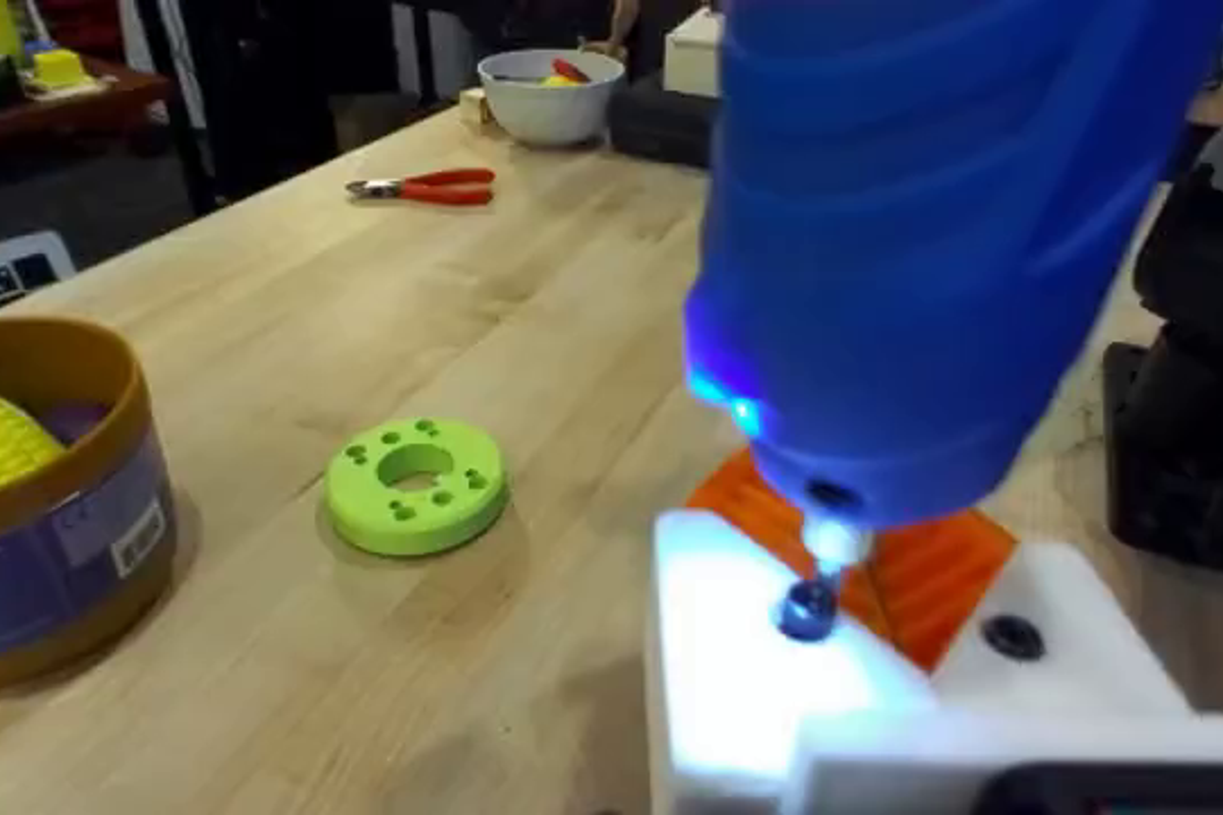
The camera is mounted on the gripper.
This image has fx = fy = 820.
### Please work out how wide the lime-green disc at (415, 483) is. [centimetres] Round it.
9

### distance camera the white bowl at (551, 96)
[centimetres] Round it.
81

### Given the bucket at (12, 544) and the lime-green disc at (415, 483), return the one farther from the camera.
lime-green disc

